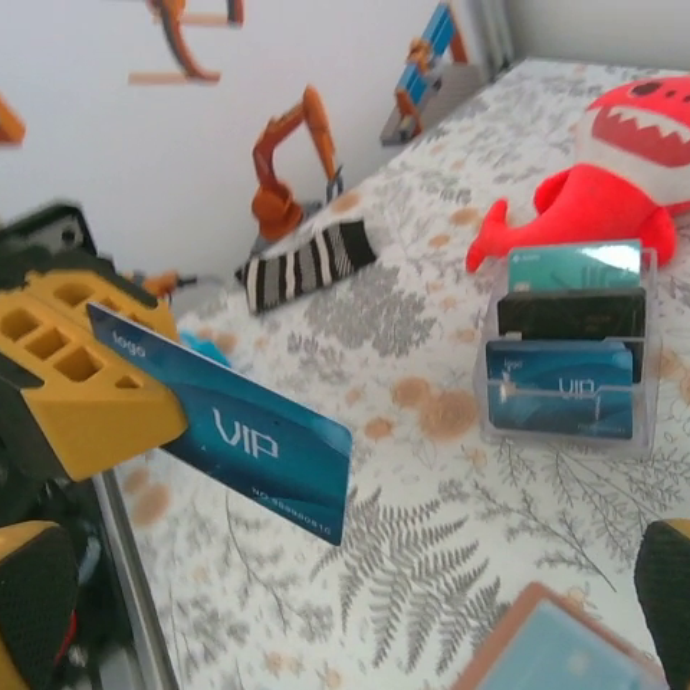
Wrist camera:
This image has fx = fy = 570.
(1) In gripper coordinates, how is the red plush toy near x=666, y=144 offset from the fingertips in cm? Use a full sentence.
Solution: Relative to the gripper's fingertips, the red plush toy is positioned 22.3 cm right, 2.2 cm up and 35.4 cm forward.
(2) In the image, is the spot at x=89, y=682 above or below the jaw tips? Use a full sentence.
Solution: The spot at x=89, y=682 appears below the jaw tips in the image.
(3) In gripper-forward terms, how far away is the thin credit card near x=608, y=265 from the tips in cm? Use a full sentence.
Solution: The approach-axis offset between the TCP and the thin credit card near x=608, y=265 is 28.3 cm.
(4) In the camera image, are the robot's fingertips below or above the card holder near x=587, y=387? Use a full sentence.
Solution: In the camera image, the robot's fingertips are below the card holder near x=587, y=387.
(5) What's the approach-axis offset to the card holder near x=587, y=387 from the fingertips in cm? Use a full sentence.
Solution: The forward distance from the fingertips along the tool axis to the card holder near x=587, y=387 is 23.0 cm.
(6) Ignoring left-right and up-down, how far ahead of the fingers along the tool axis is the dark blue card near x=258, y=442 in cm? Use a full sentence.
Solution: Only counting the approach direction, the dark blue card near x=258, y=442 is forward of the fingertip plane by 5.7 cm.
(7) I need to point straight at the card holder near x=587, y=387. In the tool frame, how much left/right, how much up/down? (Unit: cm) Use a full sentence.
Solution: The sideways and vertical offset from the gripper's axis to the card holder near x=587, y=387 is 14.3 cm right and 10.5 cm down.
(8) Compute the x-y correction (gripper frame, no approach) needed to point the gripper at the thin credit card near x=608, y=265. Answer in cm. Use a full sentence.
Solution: To line the gripper up with the thin credit card near x=608, y=265 in its own frame, it should move 16.5 cm right and 4.5 cm down.
